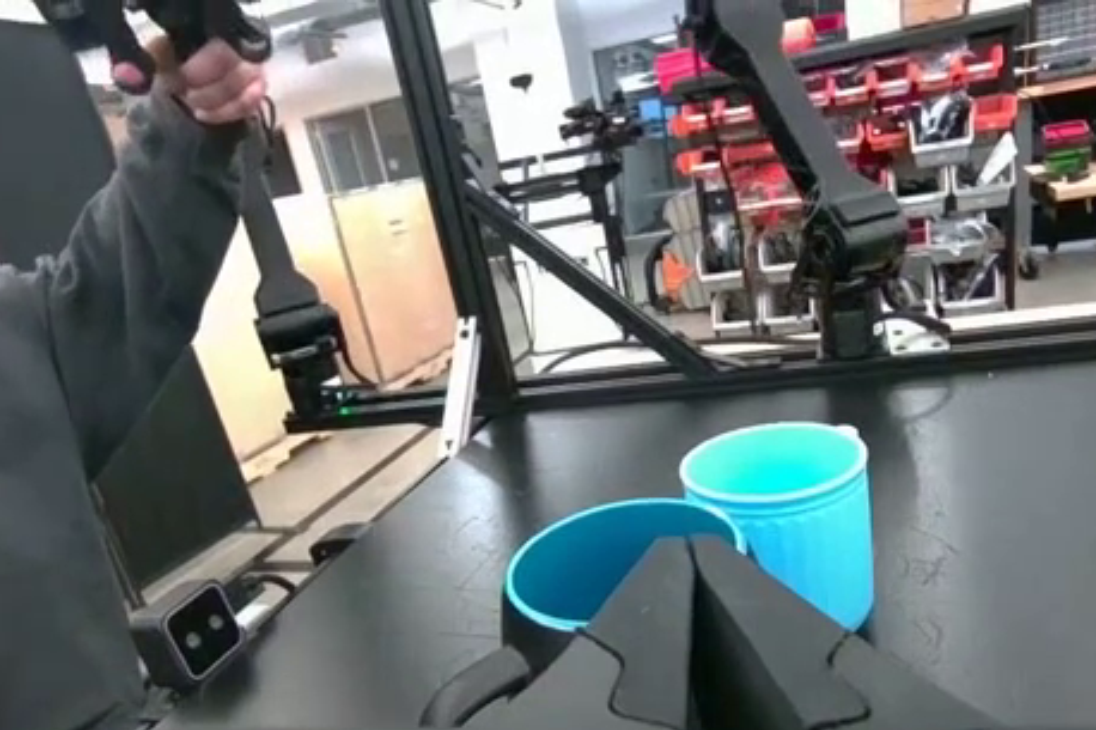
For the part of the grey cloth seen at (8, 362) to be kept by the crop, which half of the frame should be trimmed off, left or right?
right
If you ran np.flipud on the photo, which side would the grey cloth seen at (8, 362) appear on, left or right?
left
